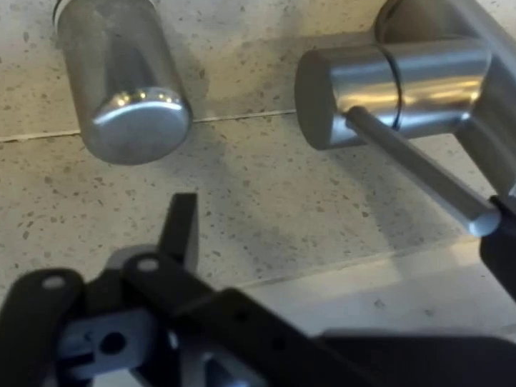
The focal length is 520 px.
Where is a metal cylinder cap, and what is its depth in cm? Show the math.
Location: (123, 71)
Edge pixels: (70, 85), (171, 55)
Size in pixels = sqrt((171 - 70)**2 + (85 - 55)**2) = 105 px
True size ~ 4.0 cm
Depth = focal length * true size / size in pixels = 520 * 4.0 / 105 = 19.8 cm
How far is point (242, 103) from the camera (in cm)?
30.0
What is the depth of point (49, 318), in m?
0.096
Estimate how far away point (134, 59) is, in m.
0.194
